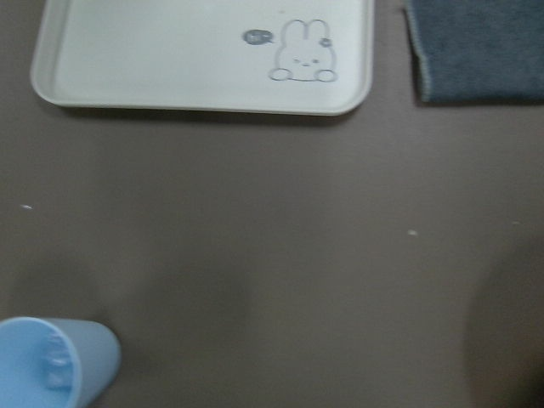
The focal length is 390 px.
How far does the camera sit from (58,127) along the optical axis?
0.361m

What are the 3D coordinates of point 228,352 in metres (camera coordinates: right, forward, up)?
(-0.036, 0.315, -0.120)

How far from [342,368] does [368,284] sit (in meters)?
0.069

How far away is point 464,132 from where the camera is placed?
0.340 meters

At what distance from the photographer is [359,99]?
0.337 m

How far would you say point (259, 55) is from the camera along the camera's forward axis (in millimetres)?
362

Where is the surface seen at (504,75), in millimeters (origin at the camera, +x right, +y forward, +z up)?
(199, 336, 110)

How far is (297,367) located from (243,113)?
220 millimetres

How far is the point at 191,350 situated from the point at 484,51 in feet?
1.166

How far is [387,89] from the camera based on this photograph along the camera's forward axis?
35.1 centimetres

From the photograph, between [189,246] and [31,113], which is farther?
[31,113]

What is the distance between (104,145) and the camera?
1.164 feet

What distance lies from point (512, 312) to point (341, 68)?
0.248 m

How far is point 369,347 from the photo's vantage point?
0.311m

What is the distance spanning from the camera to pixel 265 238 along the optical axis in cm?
33.1

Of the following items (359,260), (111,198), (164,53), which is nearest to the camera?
(359,260)

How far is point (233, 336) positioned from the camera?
0.317 meters

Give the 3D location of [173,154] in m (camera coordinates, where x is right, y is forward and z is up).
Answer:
(-0.088, 0.350, 0.043)

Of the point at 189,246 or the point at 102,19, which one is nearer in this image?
the point at 189,246

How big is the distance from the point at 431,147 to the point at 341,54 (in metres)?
0.116

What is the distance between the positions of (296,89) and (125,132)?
0.159m

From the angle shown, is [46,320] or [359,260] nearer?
[46,320]

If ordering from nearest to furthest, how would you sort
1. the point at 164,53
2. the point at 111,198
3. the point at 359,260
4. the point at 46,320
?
the point at 46,320 → the point at 359,260 → the point at 111,198 → the point at 164,53
